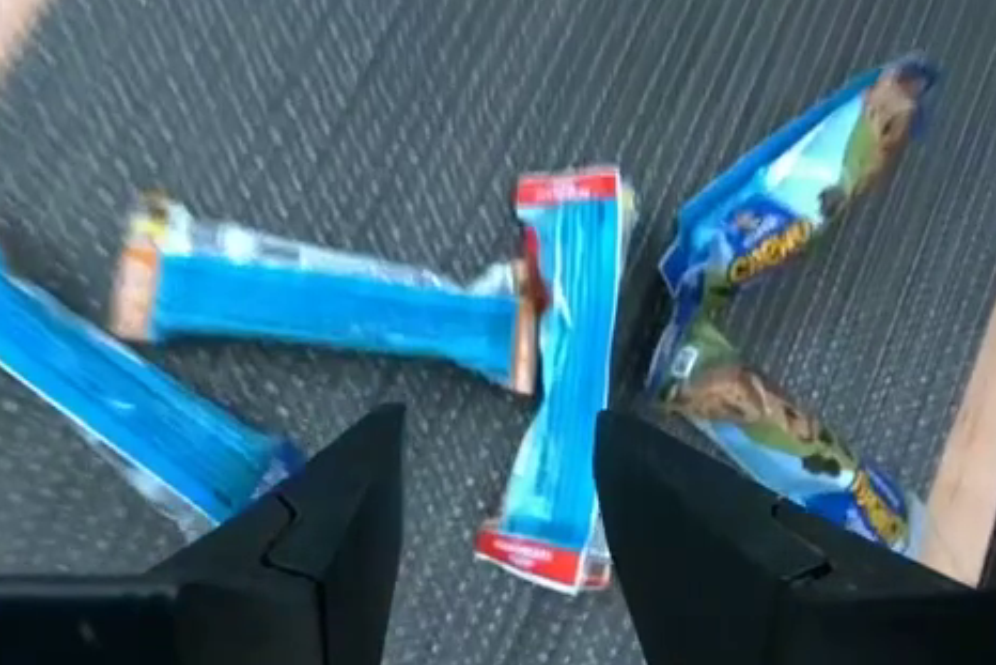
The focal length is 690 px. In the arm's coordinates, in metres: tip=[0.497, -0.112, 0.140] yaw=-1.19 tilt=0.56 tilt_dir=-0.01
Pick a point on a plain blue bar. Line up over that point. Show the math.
Plain blue bar: at (63, 360)
Going straight down, the gripper lands at: (395, 440)
Gap right in the image ≈ -0.098 m
Gap up in the image ≈ 0.023 m
Image right, in the arm's axes = (cos(yaw), sin(yaw)) = (cos(-1.19), sin(-1.19)) = (0.372, -0.928)
Image up, in the arm's axes = (-sin(yaw), cos(yaw)) = (0.928, 0.372)
Move = gap right * image right + gap up * image up = -0.098 * (0.372, -0.928) + 0.023 * (0.928, 0.372) = (-0.015, 0.100) m
New position = tip + move = (0.497, -0.112) + (-0.015, 0.100) = (0.482, -0.012) m
Distance to move = sqrt((-0.015)^2 + 0.100^2) = 0.101 m
Already lined up (within 0.02 m)? 0.101 >= 0.02, so no
